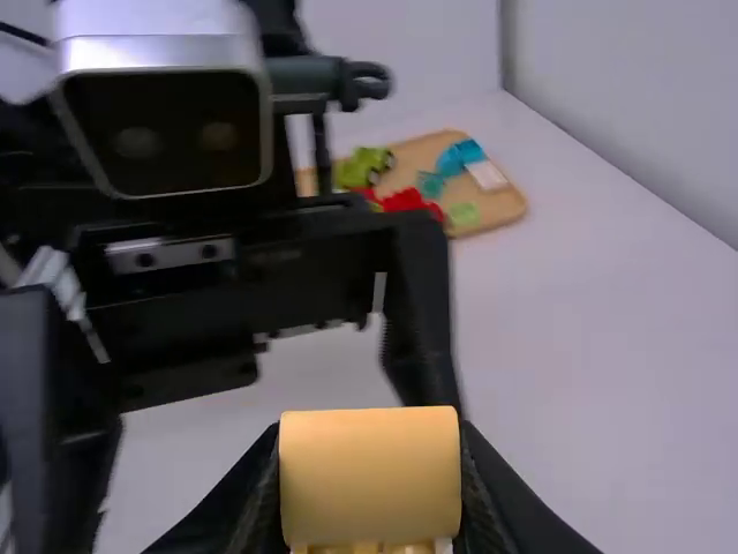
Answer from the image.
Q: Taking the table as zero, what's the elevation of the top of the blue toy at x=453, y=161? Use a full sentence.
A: The top of the blue toy at x=453, y=161 is 0.030 meters above the table.
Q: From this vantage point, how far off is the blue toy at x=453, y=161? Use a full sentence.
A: Along the camera's viewing axis, the blue toy at x=453, y=161 is 0.614 meters out.
